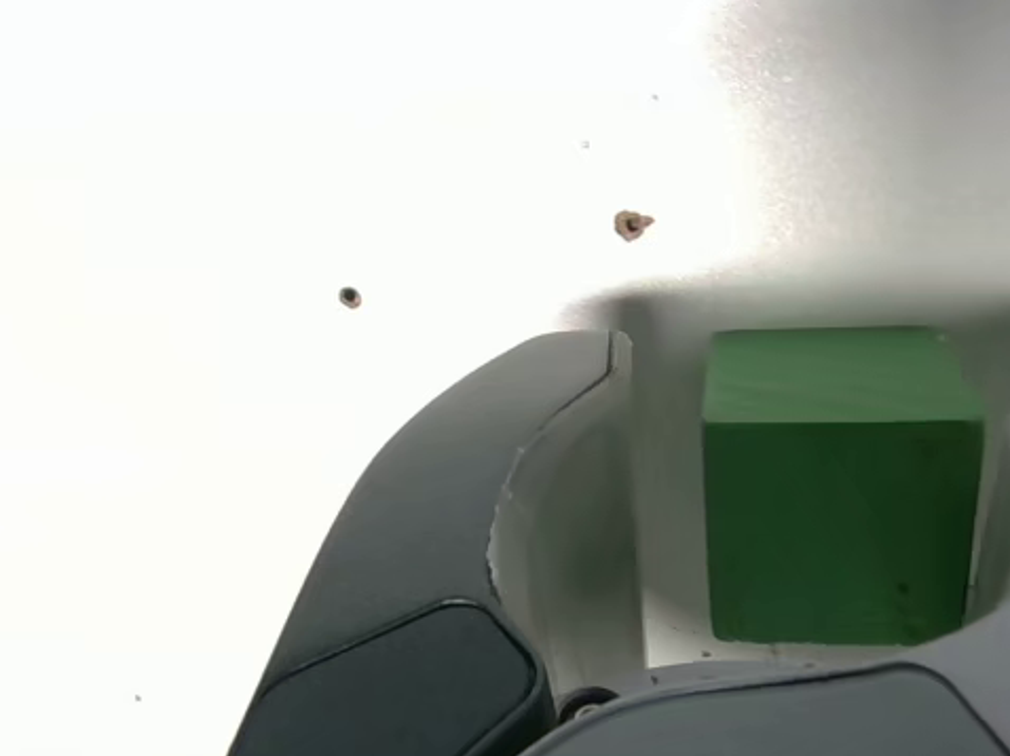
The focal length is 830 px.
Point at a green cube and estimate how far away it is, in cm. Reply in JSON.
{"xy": [844, 431], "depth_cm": 11.7}
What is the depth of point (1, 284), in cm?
17.4
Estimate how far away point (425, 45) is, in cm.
14.2
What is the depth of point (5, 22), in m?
0.150
